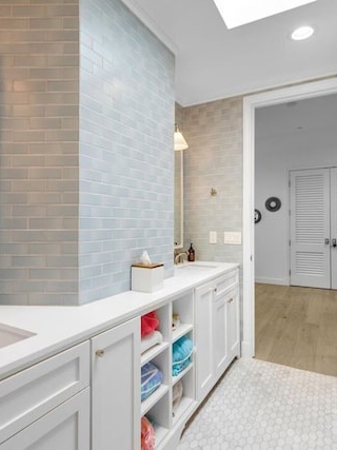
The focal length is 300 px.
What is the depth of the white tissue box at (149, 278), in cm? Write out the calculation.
Edge pixels: (130, 278), (163, 278)
Physical size ≈ 19.0 cm
Size in pixels = 163 - 130 = 33 px
Distance = focal length · physical size / size in pixels = 300 · 19.0 / 33 = 172.7 cm
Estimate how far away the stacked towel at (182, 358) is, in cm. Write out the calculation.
Edge pixels: (181, 337), (181, 372)
Physical size ≈ 21.4 cm
Size in pixels = 372 - 337 = 35 px
Distance = focal length · physical size / size in pixels = 300 · 21.4 / 35 = 183.4 cm
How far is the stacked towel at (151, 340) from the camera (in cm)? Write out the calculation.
Edge pixels: (140, 347), (162, 335)
Physical size ≈ 13.0 cm
Size in pixels = √((162 - 140)² + (347 - 335)²) = 25 px
Distance = focal length · physical size / size in pixels = 300 · 13.0 / 25 = 156.0 cm
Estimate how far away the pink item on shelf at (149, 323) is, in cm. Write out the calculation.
Edge pixels: (154, 311), (142, 338)
Physical size ≈ 15.8 cm
Size in pixels = √((154 - 142)² + (338 - 311)²) = 30 px
Distance = focal length · physical size / size in pixels = 300 · 15.8 / 30 = 158.0 cm
